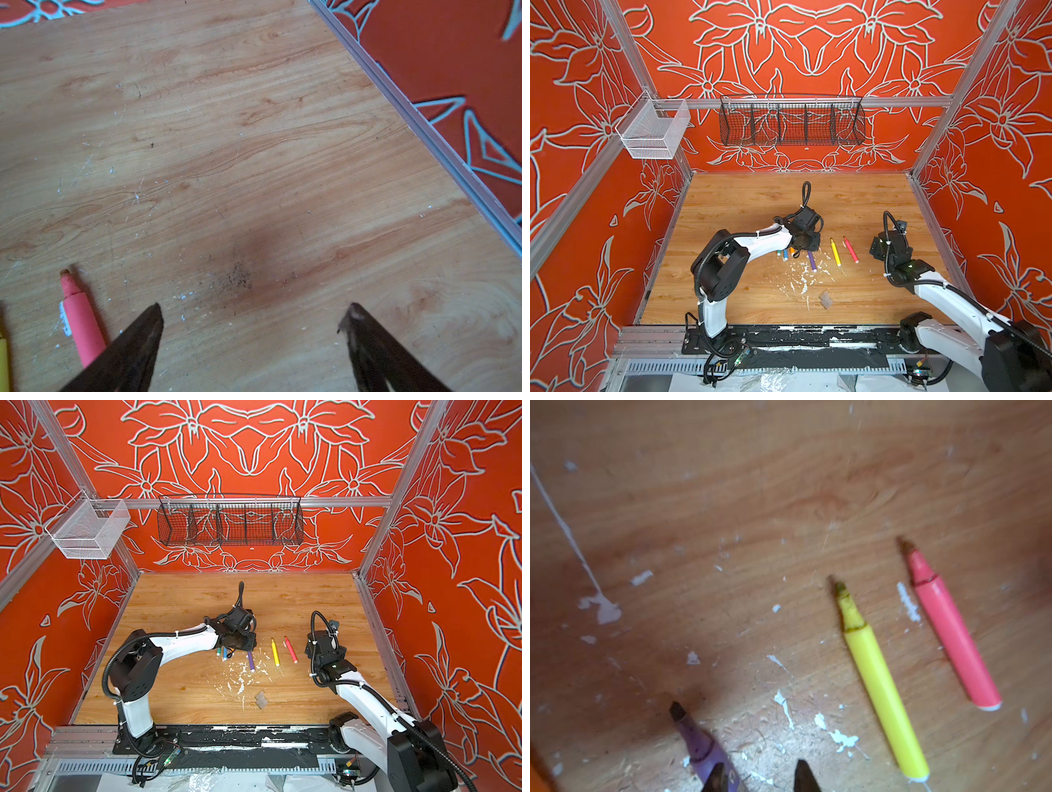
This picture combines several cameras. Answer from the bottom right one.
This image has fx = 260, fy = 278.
How far into the scene is the flat-lying purple pen at pixel column 698, row 745, counting from the camera? Measure in mm.
Roughly 123 millimetres.

Left or right of the gripper: the flat-lying purple pen at pixel column 698, row 745?
My answer: left.

